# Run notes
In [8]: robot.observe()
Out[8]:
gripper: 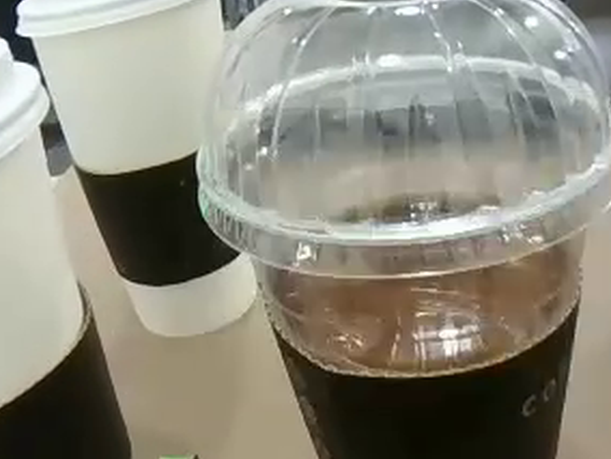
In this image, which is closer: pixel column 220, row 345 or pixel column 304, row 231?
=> Pixel column 304, row 231.
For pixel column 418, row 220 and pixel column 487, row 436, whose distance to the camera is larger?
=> Pixel column 487, row 436.
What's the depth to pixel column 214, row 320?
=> 36.0 cm.
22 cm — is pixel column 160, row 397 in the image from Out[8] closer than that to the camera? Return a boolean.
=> False
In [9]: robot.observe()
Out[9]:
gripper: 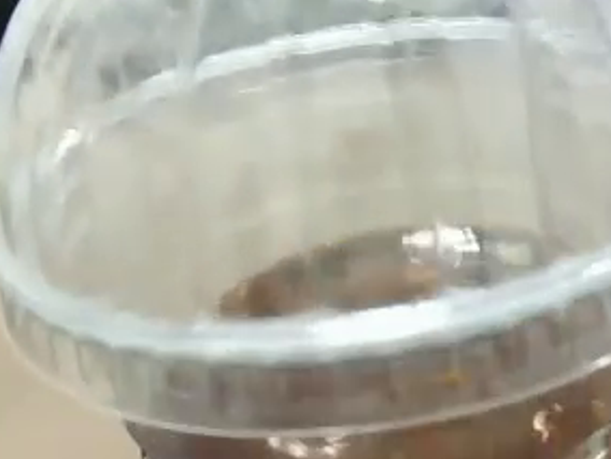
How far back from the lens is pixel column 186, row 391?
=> 7.7 cm.
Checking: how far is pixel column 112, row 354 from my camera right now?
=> 7.9 cm.
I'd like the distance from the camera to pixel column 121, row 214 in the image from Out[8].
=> 32.5 cm.
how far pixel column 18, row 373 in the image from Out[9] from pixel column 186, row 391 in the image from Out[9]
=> 28.8 cm.
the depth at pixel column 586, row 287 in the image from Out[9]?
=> 7.2 cm.
